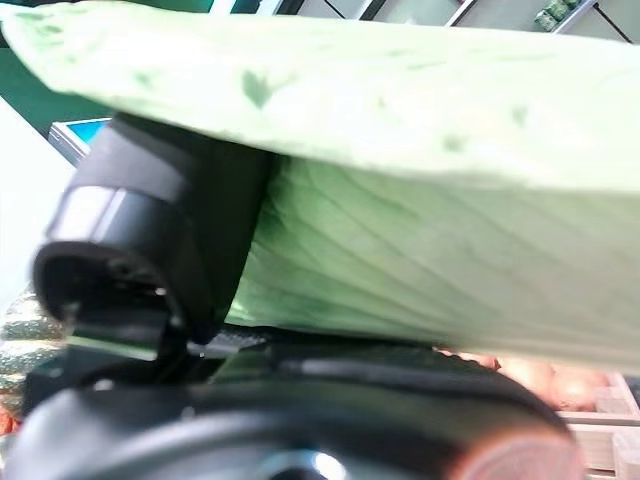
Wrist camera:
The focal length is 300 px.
Q1. Please compare the point at (72, 362) and the point at (623, 418) and say which is nearer to the camera.
A1. I'd say the point at (72, 362).

Q2. For my depth test, please say which of the point at (632, 405) and the point at (103, 325) is the farther object.
A2. That's the point at (632, 405).

Q3. So how far away from us is the point at (92, 300) in this picture?
A3. Depth: 0.058 m.

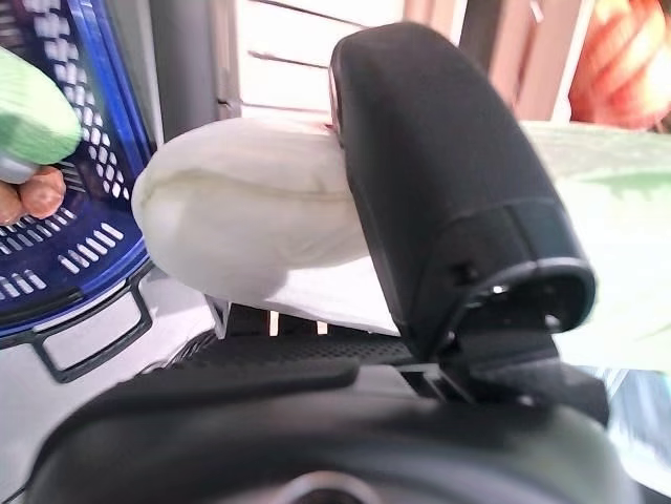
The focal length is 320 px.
Q4. Please compare the point at (618, 192) and the point at (305, 72) and say which is nearer to the camera.
A4. I'd say the point at (618, 192).

Q5. For my depth test, please say which of the point at (596, 191) and the point at (84, 139) is the farther object.
A5. That's the point at (84, 139).

Q6. So how far away from us is the point at (129, 221) in this picture?
A6. Depth: 0.510 m.

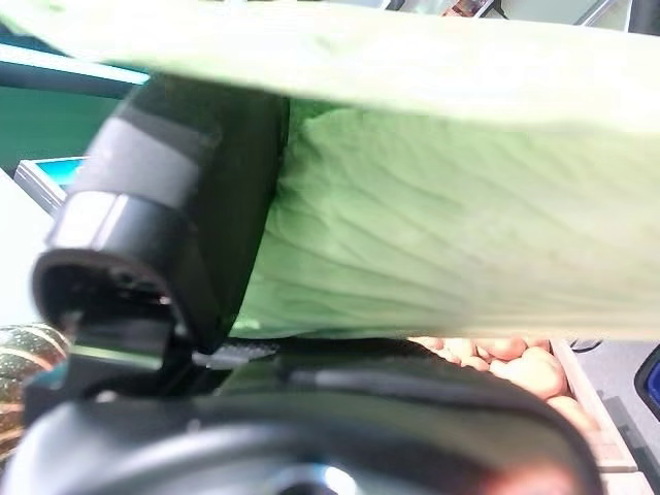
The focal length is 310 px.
Q7. Please compare the point at (378, 238) and the point at (590, 420) and say which is nearer to the camera.
A7. I'd say the point at (378, 238).

Q8. So how far away from us is the point at (341, 183) in this picture?
A8. Depth: 0.087 m.

